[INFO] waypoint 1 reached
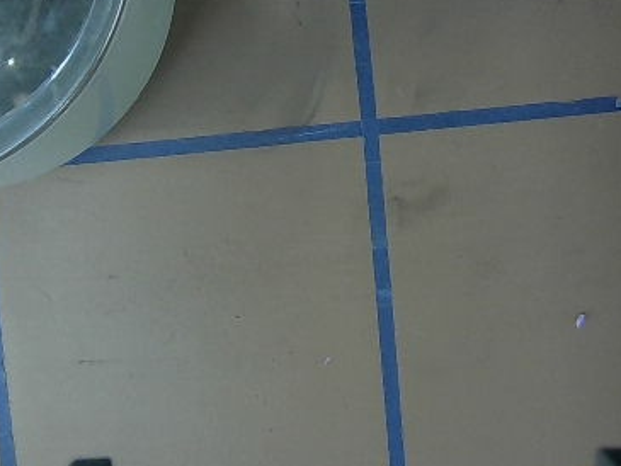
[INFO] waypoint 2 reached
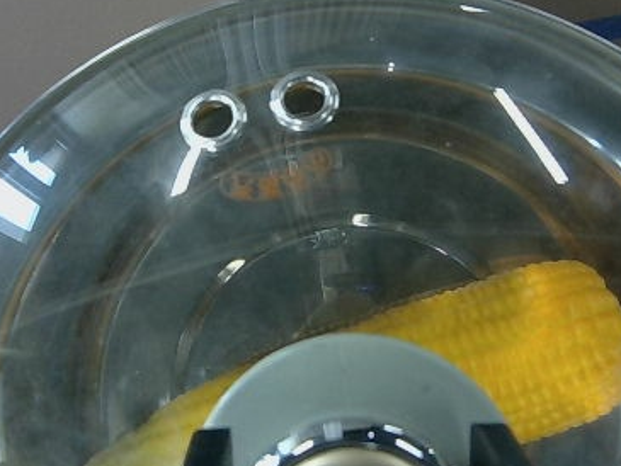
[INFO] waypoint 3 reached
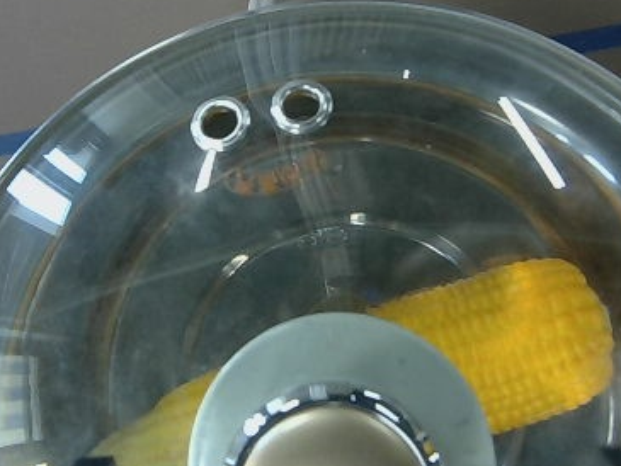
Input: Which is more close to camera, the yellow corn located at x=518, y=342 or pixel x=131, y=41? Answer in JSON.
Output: {"answer": "yellow corn located at x=518, y=342"}
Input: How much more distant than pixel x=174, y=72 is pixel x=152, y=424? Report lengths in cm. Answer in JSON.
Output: {"answer_cm": 4.3}
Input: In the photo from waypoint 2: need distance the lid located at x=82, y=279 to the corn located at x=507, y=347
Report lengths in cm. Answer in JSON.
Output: {"answer_cm": 12.8}
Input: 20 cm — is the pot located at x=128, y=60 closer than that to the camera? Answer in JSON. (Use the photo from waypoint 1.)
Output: {"answer": false}
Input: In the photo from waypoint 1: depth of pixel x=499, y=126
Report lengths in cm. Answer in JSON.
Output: {"answer_cm": 48.1}
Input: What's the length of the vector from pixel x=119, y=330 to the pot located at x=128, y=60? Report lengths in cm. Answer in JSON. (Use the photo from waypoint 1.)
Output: {"answer_cm": 18.6}
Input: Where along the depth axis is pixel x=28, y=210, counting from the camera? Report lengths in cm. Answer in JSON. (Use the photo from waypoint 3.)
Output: {"answer_cm": 23.3}
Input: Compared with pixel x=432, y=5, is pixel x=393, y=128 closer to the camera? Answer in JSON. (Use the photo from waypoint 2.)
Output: {"answer": false}
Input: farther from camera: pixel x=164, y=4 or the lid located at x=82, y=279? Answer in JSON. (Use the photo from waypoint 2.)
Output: {"answer": "pixel x=164, y=4"}
